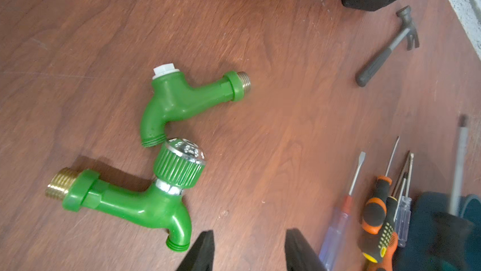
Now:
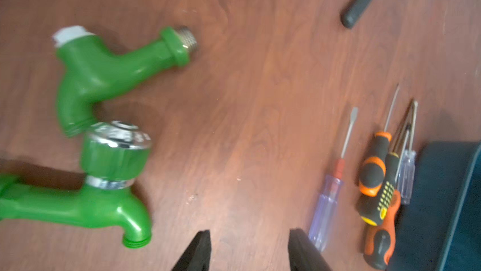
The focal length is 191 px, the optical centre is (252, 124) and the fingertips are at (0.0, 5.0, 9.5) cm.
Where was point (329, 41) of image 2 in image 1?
[345, 94]
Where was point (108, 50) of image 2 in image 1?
[187, 83]
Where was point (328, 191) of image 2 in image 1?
[337, 223]
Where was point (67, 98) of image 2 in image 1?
[152, 116]
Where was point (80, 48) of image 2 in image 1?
[171, 80]
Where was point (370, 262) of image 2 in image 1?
out of view
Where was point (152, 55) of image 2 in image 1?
[218, 91]
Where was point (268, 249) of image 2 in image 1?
out of view
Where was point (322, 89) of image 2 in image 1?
[337, 133]
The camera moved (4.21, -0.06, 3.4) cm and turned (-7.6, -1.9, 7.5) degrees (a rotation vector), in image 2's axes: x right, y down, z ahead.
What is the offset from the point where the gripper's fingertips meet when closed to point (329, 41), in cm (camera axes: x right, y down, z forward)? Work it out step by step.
Same point in image 1: (345, 94)
Lens distortion: small
With the camera's turn undone = (345, 94) rotated by (7.6, 1.9, -7.5) degrees = (350, 54)
Parallax in x = 350 − 329 = 21 px
Pixels from centre = 350 − 252 = 98 px
Depth = (focal length × move right − pixels from centre × move ahead) / parallax = (191 × 4.21 − 98 × 3.4) / 21 = (804.11 − 333.2) / 21 = 470.91 / 21 = 22.4 cm
Right of the camera ≈ 9.0 cm
Down from the camera ≈ -9.2 cm
From the fingertips = (right, down, depth) − fingertips = (9.0, -9.2, 22.4) − (0.0, 5.0, 9.5) = (9.0, -14.2, 12.9) cm
Between the fingers? no
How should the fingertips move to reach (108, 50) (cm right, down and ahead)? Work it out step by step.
Same point in image 1: (187, 83)
Lens distortion: small
With the camera's turn undone = (187, 83) rotated by (7.6, 1.9, -7.5) degrees = (185, 65)
Parallax in x = 185 − 108 = 77 px
Pixels from centre = 185 − 252 = -67 px
Depth = (focal length × move right − pixels from centre × move ahead) / parallax = (191 × 4.21 − (-67) × 3.4) / 77 = (804.11 − (-227.8)) / 77 = 1031.91 / 77 = 13.4 cm
Right of the camera ≈ -10.2 cm
Down from the camera ≈ -4.9 cm
From the fingertips = (right, down, depth) − fingertips = (-10.2, -4.9, 13.4) − (0.0, 5.0, 9.5) = (-10.2, -9.9, 3.9) cm
Between the fingers? no
